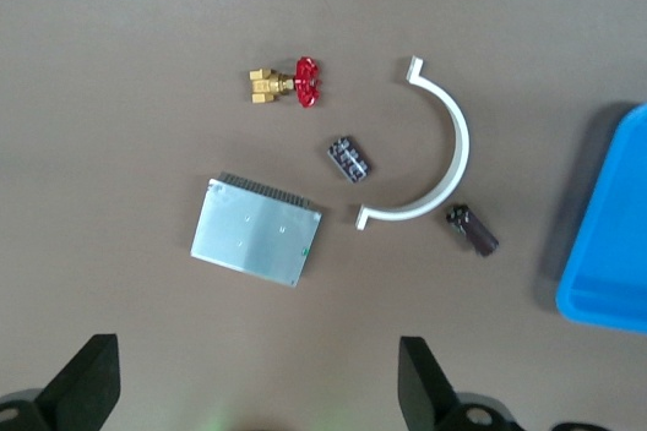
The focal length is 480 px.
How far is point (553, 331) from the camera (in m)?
0.60
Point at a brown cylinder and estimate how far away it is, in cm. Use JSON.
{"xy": [472, 229], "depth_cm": 54.1}
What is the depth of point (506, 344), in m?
0.61
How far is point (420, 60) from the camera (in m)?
0.49
